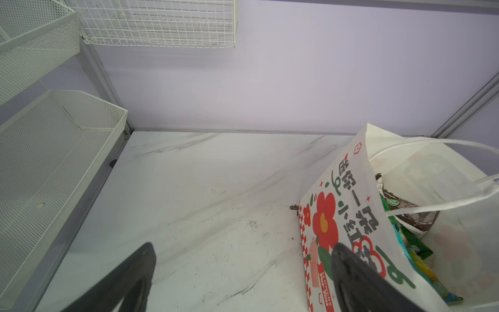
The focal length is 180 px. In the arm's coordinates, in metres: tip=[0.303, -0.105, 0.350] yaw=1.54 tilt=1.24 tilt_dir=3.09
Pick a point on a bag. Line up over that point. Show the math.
Bag: pixel (428, 174)
Going straight down, the gripper lands: below the picture
Error right in the picture ≈ 0.299 m
Error up in the picture ≈ 0.138 m
Picture right, in the arm's axes = (cos(yaw), sin(yaw)) = (cos(1.54), sin(1.54)) = (0.031, 1.000)
Picture up, in the arm's axes = (-sin(yaw), cos(yaw)) = (-1.000, 0.031)
Move = error right × picture right + error up × picture up = 0.299 × (0.031, 1.000) + 0.138 × (-1.000, 0.031) = (-0.129, 0.303) m
Target = tip + move = (0.303, -0.105) + (-0.129, 0.303) = (0.174, 0.198) m
Distance to move = √((-0.129)² + 0.303²) = 0.329 m
Lined up to begin with (within 0.02 m)? 0.329 ≥ 0.02, so no
